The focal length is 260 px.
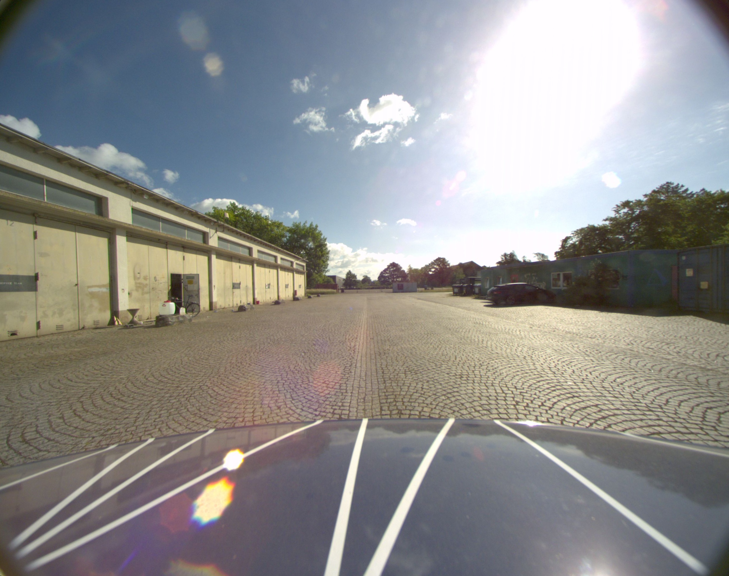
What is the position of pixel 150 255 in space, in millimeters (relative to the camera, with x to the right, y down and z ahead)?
(-9662, -1566, 11468)

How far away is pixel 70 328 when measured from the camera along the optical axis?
835 cm

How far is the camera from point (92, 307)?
905 centimetres

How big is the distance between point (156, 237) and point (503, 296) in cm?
1948

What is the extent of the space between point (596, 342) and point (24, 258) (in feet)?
54.2

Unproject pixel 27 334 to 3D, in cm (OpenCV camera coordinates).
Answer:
(-965, 125, 730)

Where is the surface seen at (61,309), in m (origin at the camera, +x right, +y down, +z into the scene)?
(-9.67, 0.58, 8.13)

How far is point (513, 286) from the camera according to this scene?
23265 millimetres

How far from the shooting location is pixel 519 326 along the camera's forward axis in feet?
34.5

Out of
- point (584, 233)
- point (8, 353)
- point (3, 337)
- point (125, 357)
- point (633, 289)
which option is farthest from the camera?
point (584, 233)

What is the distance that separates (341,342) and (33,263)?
9.27 meters

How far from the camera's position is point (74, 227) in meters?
8.53

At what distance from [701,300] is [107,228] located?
916 inches

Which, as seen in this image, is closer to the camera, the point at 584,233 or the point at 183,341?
the point at 183,341

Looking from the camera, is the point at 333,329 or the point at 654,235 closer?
the point at 333,329

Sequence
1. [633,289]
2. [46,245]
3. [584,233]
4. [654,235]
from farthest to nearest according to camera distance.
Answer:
[584,233] → [654,235] → [633,289] → [46,245]

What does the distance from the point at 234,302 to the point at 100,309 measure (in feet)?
30.3

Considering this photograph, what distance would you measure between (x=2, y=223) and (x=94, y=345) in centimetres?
397

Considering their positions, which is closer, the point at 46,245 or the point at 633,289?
the point at 46,245

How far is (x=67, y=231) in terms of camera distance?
27.3 feet

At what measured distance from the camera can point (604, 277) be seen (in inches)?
571

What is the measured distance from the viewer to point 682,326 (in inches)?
361

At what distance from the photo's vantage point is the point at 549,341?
7.64 meters
